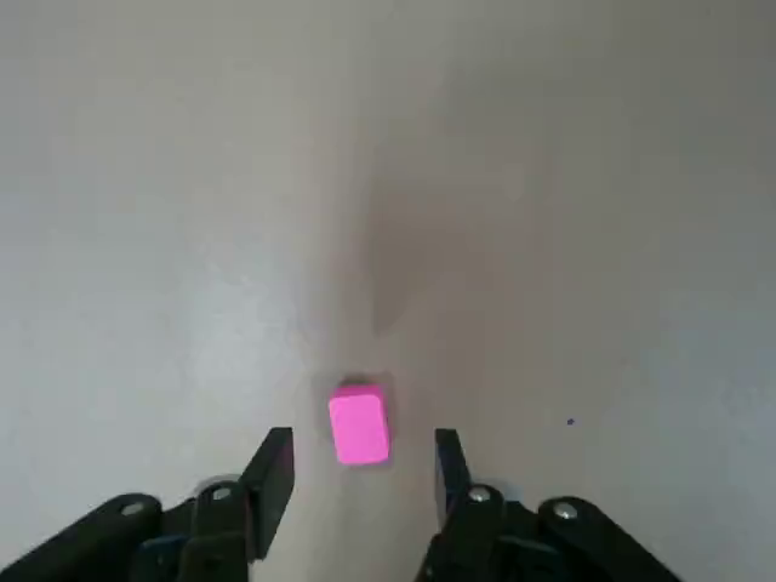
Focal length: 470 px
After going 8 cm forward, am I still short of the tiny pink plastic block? no
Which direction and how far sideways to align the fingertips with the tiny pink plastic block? left by 0.7 cm
